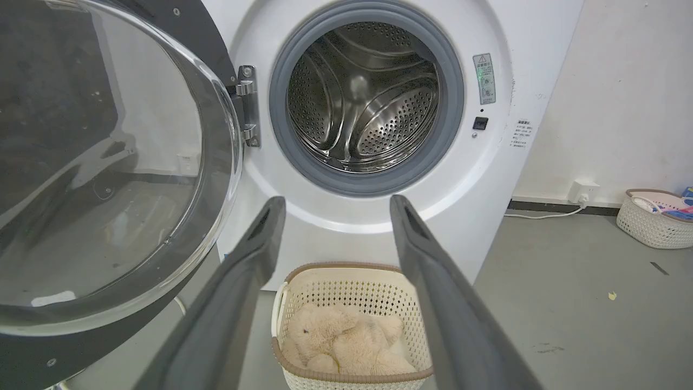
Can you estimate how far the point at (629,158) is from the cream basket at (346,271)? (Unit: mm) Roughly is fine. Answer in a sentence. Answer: The point at (629,158) lies at a distance from the cream basket at (346,271) of about 1260 millimeters.
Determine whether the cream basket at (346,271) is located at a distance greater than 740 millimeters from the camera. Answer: nope
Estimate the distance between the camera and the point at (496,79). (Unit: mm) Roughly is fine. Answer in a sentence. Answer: From where the picture was taken, the point at (496,79) is about 425 millimeters away.
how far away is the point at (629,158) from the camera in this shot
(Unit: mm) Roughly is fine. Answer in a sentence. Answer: The distance between the lens and the point at (629,158) is 1007 millimeters.
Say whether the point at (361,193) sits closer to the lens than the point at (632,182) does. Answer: yep
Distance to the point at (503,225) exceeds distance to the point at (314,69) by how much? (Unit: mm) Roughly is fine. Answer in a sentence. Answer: Relative to the point at (314,69), the point at (503,225) is further back by 276 millimeters.
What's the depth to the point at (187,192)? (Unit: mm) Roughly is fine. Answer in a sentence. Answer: The camera sees the point at (187,192) at a depth of 345 millimeters.
